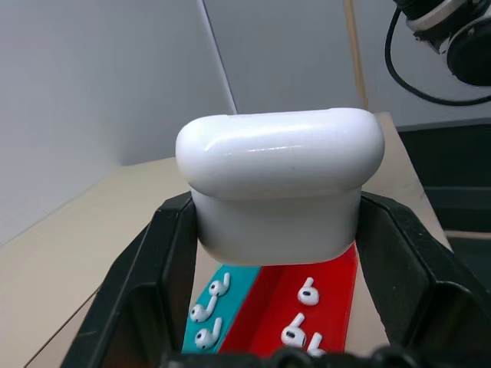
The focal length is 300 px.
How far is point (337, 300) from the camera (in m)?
0.241
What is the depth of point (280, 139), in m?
0.070
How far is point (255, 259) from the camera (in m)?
0.092
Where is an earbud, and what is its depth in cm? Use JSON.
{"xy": [308, 294], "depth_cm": 25.2}
